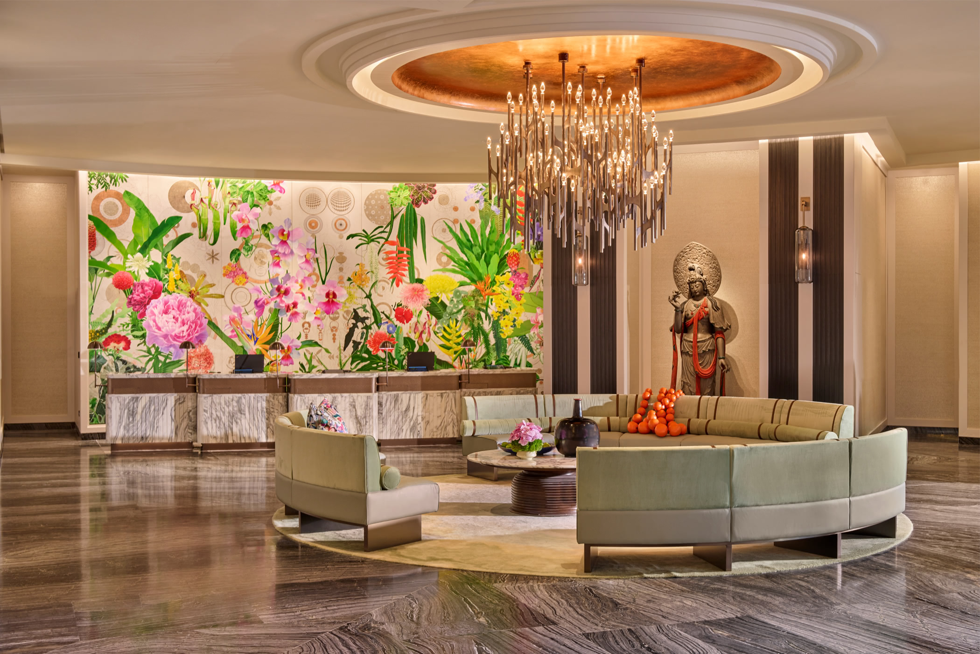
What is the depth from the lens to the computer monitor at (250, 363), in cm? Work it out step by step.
Opposite edges: (234, 363), (264, 363)
True size across the line of sight ≈ 37.7 cm
Size in the image = 264 - 234 = 30 px
Focal length ≈ 860 px
Depth = focal length × true size / size in the image = 860 × 37.7 / 30 = 1080.7 cm
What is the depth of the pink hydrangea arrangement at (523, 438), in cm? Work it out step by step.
Opposite edges: (502, 443), (543, 443)
True size across the line of sight ≈ 35.4 cm
Size in the image = 543 - 502 = 41 px
Depth = focal length × true size / size in the image = 860 × 35.4 / 41 = 742.5 cm
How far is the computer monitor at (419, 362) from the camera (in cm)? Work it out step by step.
Opposite edges: (406, 361), (434, 361)
True size across the line of sight ≈ 37.2 cm
Size in the image = 434 - 406 = 28 px
Depth = focal length × true size / size in the image = 860 × 37.2 / 28 = 1142.6 cm
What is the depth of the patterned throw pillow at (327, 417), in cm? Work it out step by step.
Opposite edges: (306, 425), (345, 425)
True size across the line of sight ≈ 32.6 cm
Size in the image = 345 - 306 = 39 px
Depth = focal length × true size / size in the image = 860 × 32.6 / 39 = 718.9 cm
